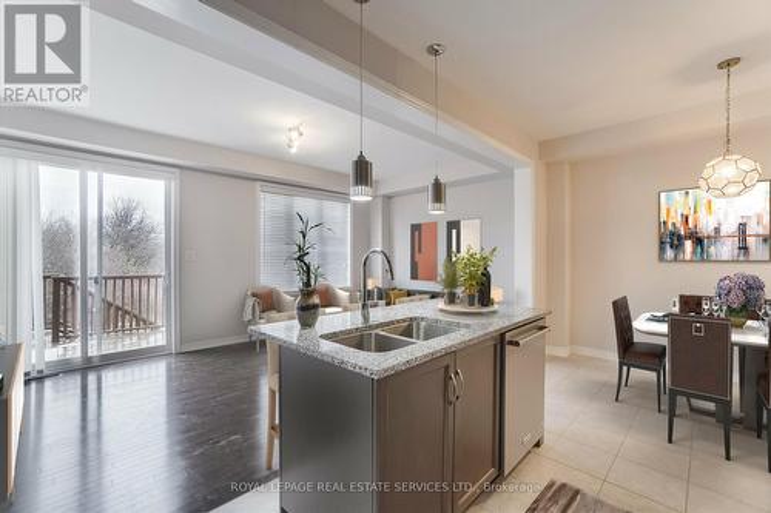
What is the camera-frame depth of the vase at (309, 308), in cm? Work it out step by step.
Opposite edges: (308, 287), (308, 328)
Actual size across the line of sight ~ 22.1 cm
Size in pixels = 328 - 287 = 41 px
Focal length ~ 350 px
Depth = focal length * actual size / size in pixels = 350 * 22.1 / 41 = 188.7 cm
